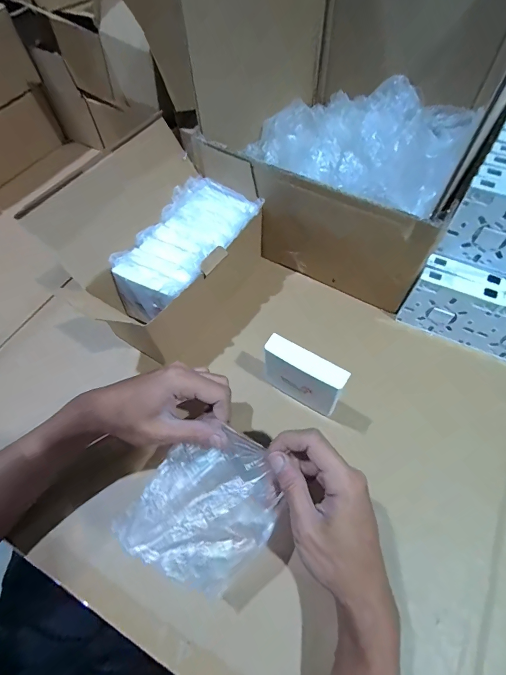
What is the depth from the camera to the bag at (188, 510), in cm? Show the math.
Opposite edges: (259, 443), (162, 572)
Real span across the line of sight ≈ 13.4 cm
Span in the image = √((259 − 162)² + (572 − 443)²) = 161 px
Focal length ≈ 360 px
Depth = focal length × real span / span in the image = 360 × 13.4 / 161 = 30.0 cm
